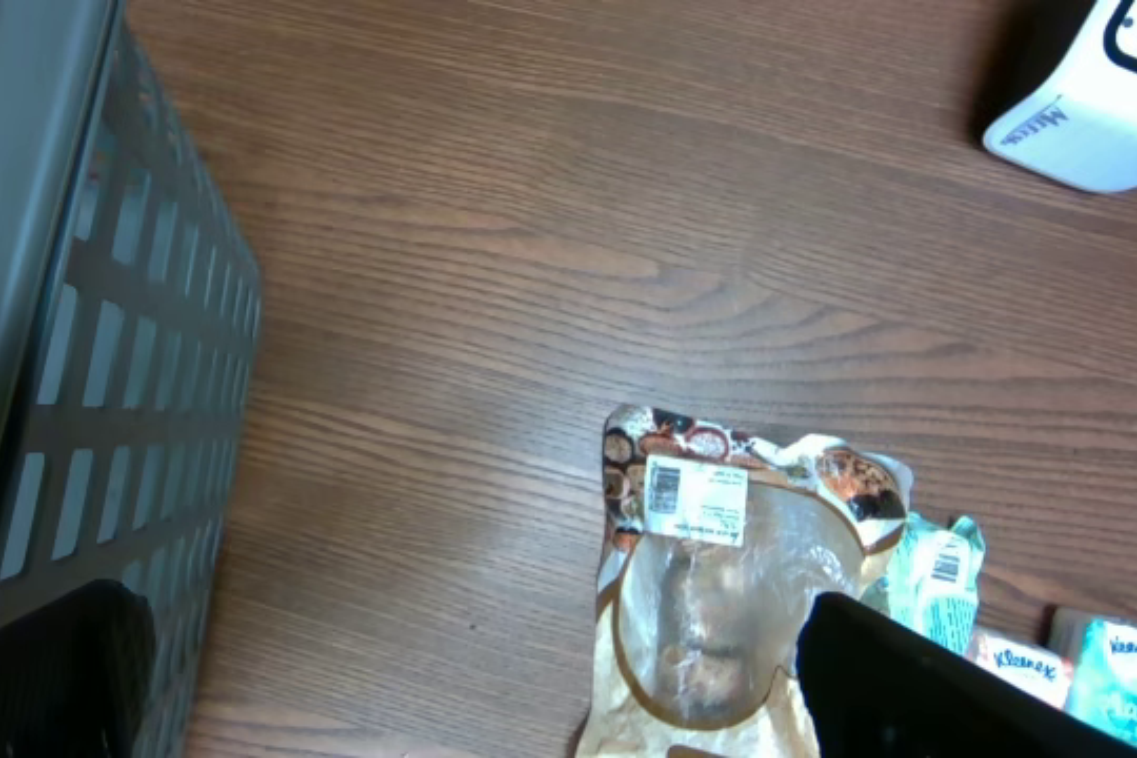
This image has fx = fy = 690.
Query: I'd like to know the width of the white barcode label at (x=693, y=491). Roughly is fine.
Result: 5 cm
Query: How far does the camera sit from the white barcode label at (x=693, y=491)? Roughly is fine.
Result: 34 cm
Query: Q: distance between the white barcode label at (x=693, y=491) and the grey basket at (x=30, y=297)? Roughly is fine.
Result: 31 cm
